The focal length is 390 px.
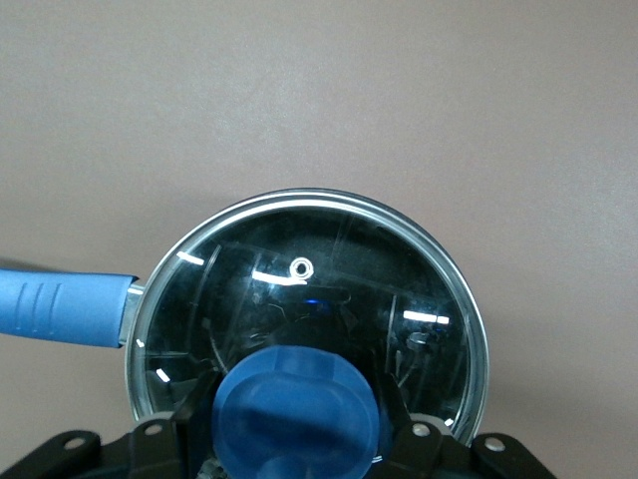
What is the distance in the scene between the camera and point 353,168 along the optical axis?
26.1cm

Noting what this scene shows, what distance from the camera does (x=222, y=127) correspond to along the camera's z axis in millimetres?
260

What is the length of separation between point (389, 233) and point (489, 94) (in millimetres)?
150

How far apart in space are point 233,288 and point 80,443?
0.085 m

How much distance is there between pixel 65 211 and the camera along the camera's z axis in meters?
0.267

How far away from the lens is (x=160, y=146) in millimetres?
262

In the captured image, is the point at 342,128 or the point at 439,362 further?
the point at 342,128

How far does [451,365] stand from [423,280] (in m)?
0.041

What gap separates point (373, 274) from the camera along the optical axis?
0.177 m

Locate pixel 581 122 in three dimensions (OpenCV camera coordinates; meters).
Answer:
(0.173, -0.081, 0.255)

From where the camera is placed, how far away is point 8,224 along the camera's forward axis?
0.269 meters

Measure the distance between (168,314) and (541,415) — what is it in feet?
0.866

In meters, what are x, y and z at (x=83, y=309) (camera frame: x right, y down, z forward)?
(-0.117, 0.032, 0.188)

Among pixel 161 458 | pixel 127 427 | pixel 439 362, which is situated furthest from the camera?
pixel 127 427

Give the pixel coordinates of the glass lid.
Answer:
[398, 289]

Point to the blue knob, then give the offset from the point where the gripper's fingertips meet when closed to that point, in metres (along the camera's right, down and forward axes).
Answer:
(298, 408), offset (0.002, -0.007, -0.036)

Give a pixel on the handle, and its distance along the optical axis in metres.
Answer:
[61, 303], 0.185 metres

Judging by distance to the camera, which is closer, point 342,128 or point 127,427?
point 342,128

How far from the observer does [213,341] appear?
0.180 m

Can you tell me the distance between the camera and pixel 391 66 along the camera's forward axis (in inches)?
10.02
